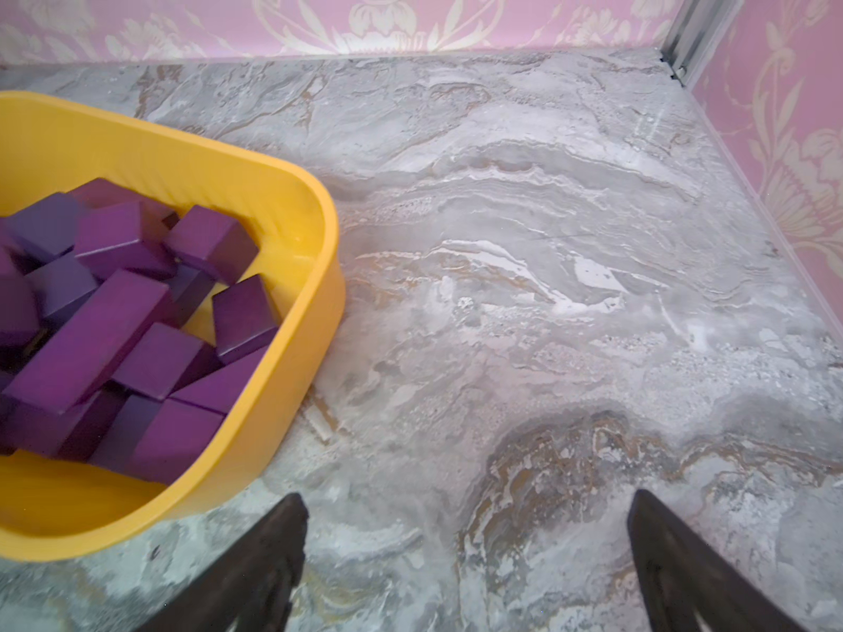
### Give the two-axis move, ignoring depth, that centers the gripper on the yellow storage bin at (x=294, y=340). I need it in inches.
left 2.7, then up 0.5

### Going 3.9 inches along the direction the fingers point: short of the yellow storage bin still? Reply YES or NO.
NO

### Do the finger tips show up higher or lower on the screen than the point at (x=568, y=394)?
lower

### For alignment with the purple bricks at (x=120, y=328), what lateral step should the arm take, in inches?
left 6.4

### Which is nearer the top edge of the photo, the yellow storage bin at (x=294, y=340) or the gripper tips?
the yellow storage bin at (x=294, y=340)

